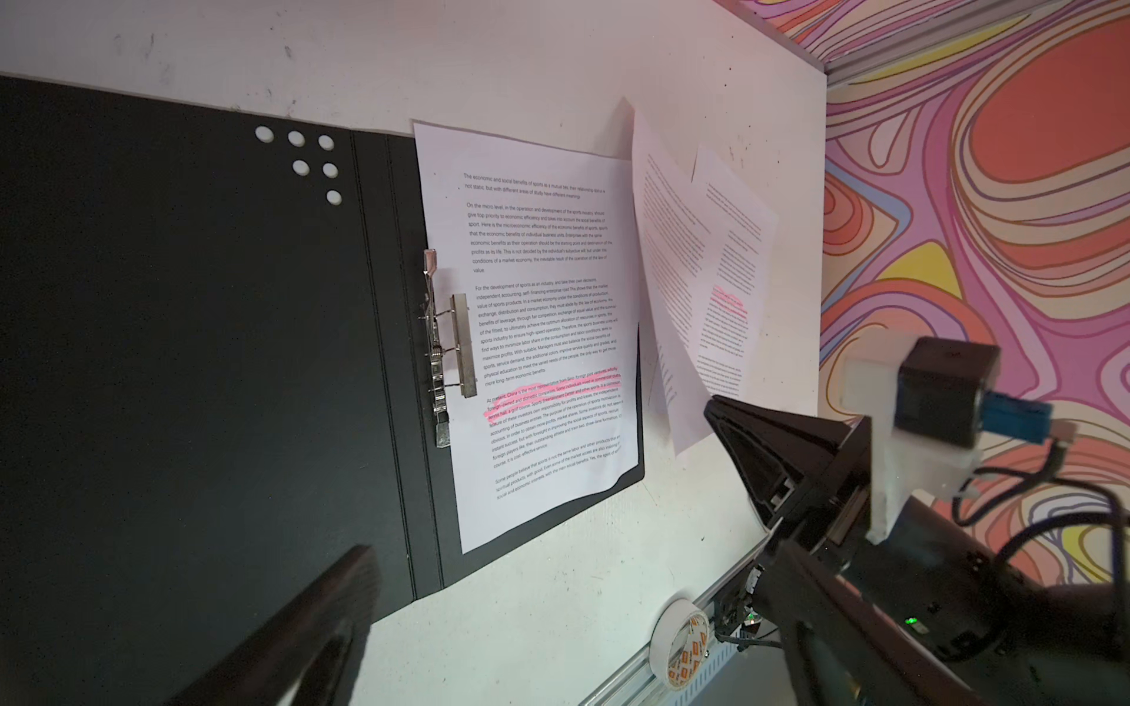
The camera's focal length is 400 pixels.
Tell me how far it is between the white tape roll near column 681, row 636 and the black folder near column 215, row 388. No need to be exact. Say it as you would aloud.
Fifty-two centimetres
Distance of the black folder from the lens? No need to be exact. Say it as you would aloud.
Twenty-one centimetres
